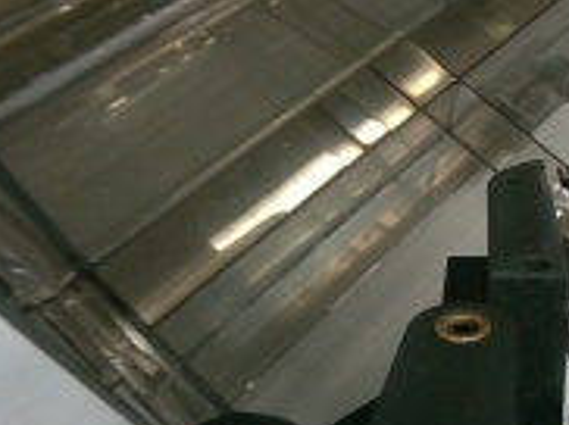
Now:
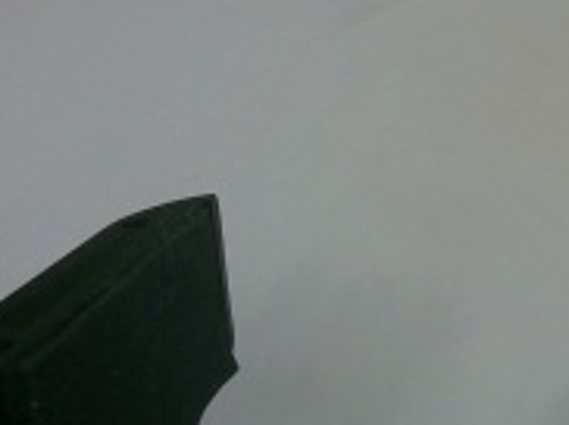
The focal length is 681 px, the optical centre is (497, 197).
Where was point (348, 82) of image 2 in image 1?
out of view
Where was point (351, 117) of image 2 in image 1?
out of view
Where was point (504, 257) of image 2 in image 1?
out of view
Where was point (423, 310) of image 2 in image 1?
out of view
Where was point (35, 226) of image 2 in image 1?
out of view
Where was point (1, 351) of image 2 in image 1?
on the gripper
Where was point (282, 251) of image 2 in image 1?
out of view
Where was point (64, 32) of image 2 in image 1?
out of view
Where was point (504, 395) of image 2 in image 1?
out of view
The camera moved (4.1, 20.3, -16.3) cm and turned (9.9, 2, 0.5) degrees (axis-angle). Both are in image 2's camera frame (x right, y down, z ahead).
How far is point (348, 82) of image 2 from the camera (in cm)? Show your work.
Same point in image 1: out of view, so can't triangulate
Estimated depth ≈ 23.5 cm
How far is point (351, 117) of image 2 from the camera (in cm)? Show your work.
Same point in image 1: out of view, so can't triangulate
Estimated depth ≈ 22.4 cm
